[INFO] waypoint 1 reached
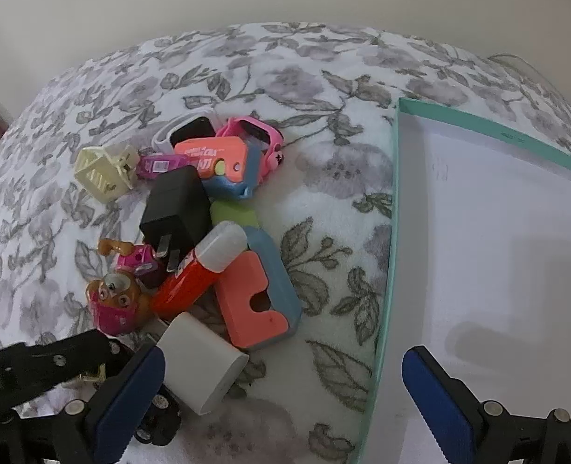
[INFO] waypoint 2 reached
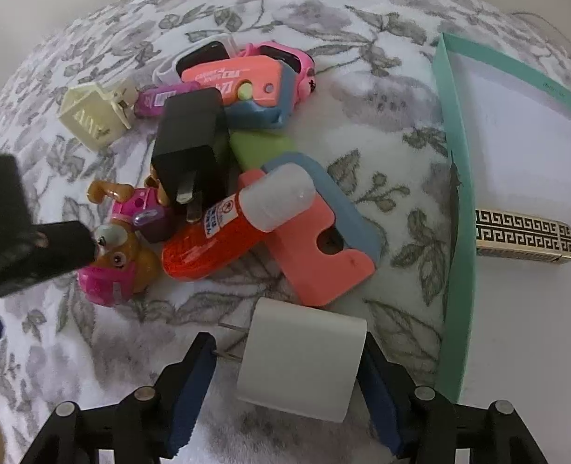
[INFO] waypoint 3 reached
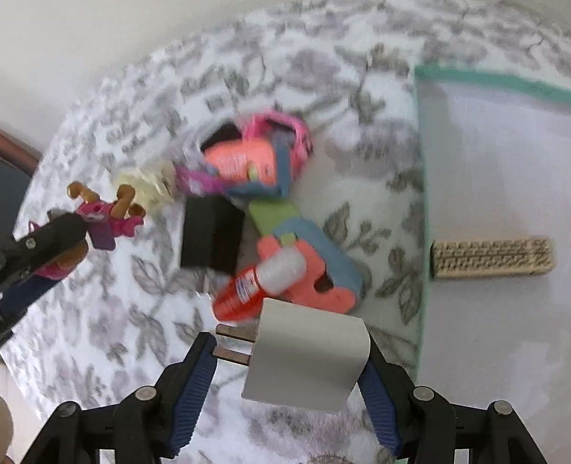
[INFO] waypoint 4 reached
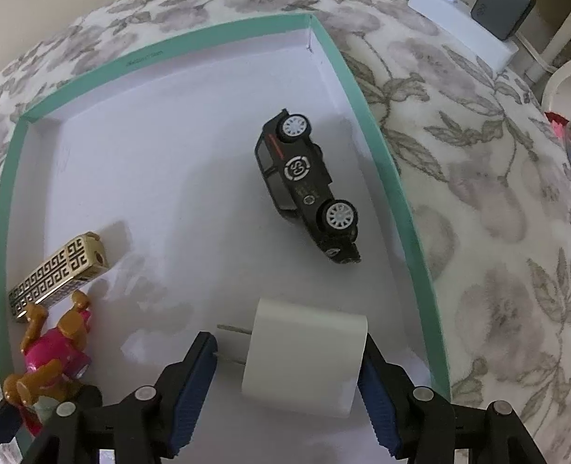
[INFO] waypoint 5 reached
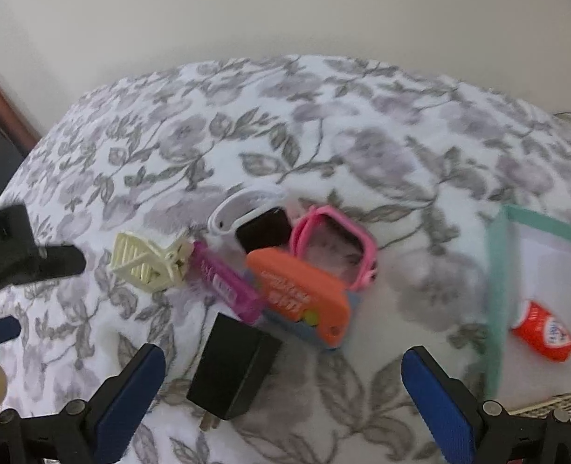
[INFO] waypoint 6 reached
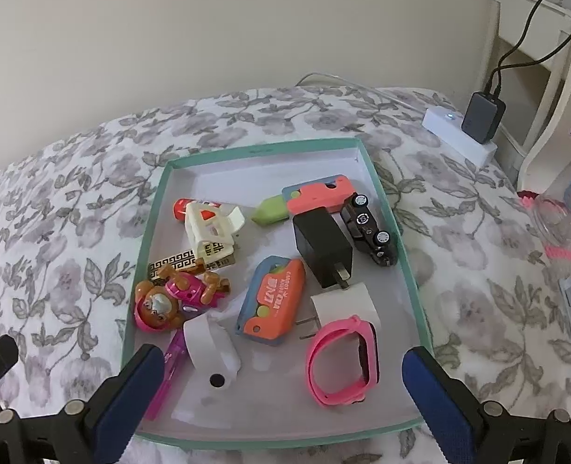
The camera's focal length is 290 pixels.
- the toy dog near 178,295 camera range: 0.211 metres
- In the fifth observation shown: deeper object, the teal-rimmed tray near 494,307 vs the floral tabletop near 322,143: the floral tabletop
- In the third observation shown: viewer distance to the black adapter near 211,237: 0.179 metres
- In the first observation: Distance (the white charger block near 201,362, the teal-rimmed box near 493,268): 0.194 metres
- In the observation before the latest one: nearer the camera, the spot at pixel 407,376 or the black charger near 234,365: the spot at pixel 407,376
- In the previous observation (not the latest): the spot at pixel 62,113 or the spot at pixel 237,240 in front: the spot at pixel 237,240
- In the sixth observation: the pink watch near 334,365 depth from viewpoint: 0.199 metres
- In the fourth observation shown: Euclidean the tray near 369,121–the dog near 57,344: 0.181 metres
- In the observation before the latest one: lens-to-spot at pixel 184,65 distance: 0.433 metres
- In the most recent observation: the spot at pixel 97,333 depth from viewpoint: 0.226 metres
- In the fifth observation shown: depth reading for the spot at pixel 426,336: 0.153 metres
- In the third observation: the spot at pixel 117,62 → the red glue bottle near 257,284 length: 0.695 metres
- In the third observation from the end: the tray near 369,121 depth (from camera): 0.125 metres
